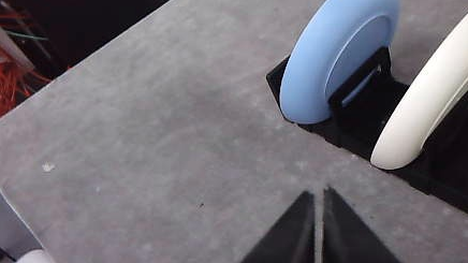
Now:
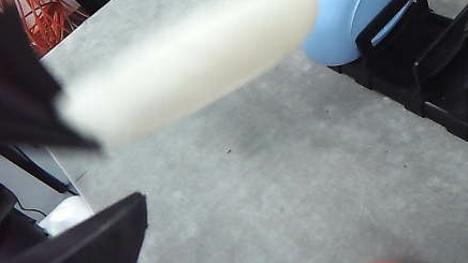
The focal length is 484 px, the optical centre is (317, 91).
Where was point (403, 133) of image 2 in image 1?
[369, 187]
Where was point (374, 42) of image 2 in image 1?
[344, 103]
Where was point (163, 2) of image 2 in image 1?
[137, 64]
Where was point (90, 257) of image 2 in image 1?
on the gripper
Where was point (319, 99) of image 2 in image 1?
[290, 155]
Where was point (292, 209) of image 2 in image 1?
hidden
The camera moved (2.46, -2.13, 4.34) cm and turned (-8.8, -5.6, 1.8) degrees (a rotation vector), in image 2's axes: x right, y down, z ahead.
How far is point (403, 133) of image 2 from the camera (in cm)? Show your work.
In image 1: (369, 187)
Lens distortion: small
Without the rotation = (369, 187) rotated by (8.8, 5.6, -1.8) degrees = (418, 110)
Disparity in y = 110 - 133 = -23 px
Pixels from centre = 110 - 91 = 19 px
Depth = (focal length × move down - pixels from centre × move ahead) / disparity = (484 × (-2.13) - 19 × 4.34) / (-23) = (-1030.92 - 82.46) / (-23) = -1113.38 / (-23) = 48.4 cm
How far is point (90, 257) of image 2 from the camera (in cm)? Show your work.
In image 1: it moves with the camera, so can't triangulate
Estimated depth ≈ 9.1 cm
